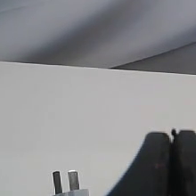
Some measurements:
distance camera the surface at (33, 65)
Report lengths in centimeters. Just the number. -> 73.6
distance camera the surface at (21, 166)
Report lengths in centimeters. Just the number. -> 49.4
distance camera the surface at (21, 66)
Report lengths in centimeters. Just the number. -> 73.2
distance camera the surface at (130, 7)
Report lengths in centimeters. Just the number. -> 90.9
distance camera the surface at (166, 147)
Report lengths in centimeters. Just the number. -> 10.4
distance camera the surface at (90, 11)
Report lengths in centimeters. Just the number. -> 91.6
